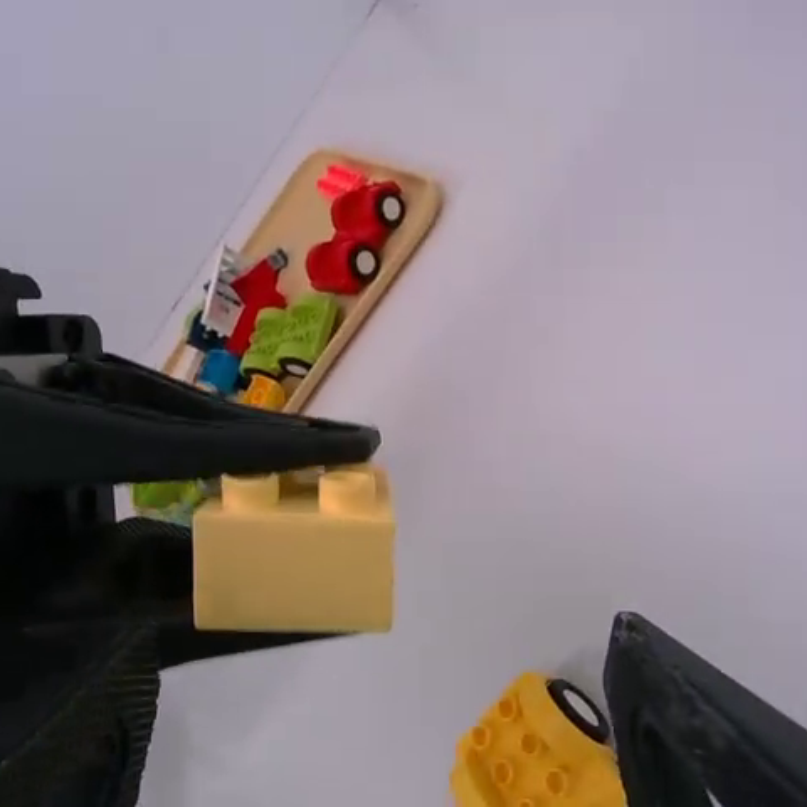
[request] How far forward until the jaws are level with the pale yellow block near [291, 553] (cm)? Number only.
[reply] 1.4
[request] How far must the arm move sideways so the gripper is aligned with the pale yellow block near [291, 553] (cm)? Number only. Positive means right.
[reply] -1.4
